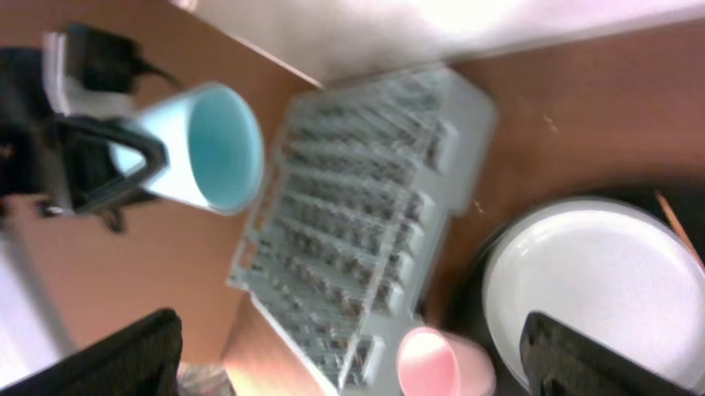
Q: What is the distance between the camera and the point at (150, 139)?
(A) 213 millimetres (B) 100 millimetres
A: (A)
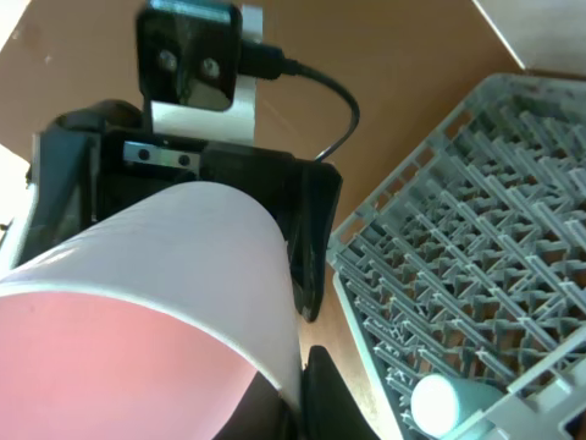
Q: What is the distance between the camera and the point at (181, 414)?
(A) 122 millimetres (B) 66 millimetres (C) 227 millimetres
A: (A)
